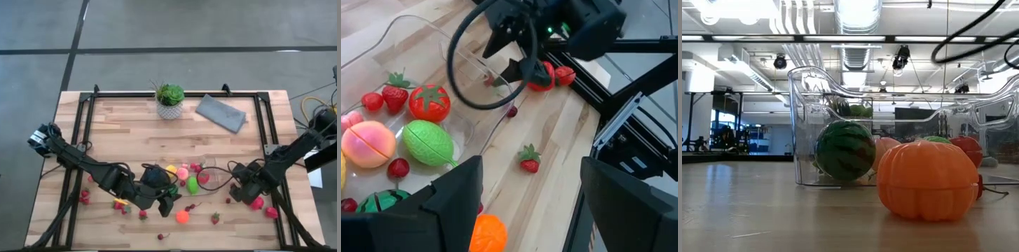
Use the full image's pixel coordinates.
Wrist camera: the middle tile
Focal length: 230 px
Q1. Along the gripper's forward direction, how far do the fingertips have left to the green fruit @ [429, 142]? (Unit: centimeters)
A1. I'd say 15.9 centimeters.

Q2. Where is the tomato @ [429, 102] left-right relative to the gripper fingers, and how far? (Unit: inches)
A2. About 4.6 inches left, I think.

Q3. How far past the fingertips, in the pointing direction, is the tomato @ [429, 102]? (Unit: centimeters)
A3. About 19.5 centimeters along the axis.

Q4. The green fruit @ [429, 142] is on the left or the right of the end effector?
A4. I'm going with left.

